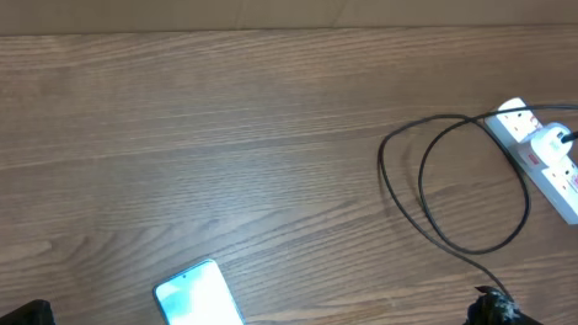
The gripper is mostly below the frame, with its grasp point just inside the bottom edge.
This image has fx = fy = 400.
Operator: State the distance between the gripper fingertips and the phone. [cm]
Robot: 37.2 centimetres
